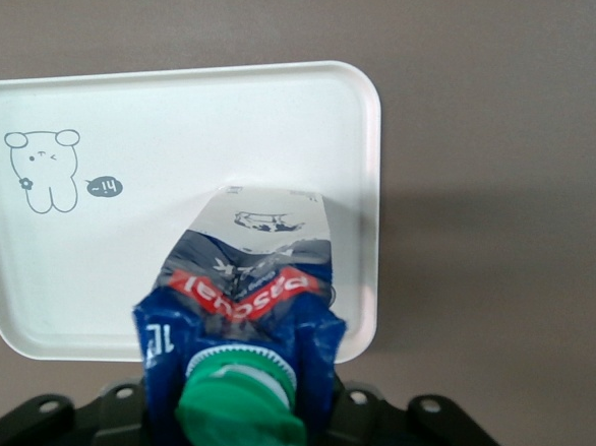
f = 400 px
(1) The tray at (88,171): how far in front of the fingers, along the direction the hand points?
1. 8 cm
2. 14 cm
3. 2 cm
4. 4 cm
Solution: 2
(2) Lateral shift needed to align the end effector with the tray?
1. 13 cm left
2. 13 cm right
Solution: 1
(3) Quick one: in the hand's frame, is the tray up or down from the tool line, and how far?
1. 8 cm down
2. 8 cm up
Solution: 2
(4) distance gripper fingertips→the green cap?
1. 7 cm
2. 4 cm
3. 15 cm
Solution: 1
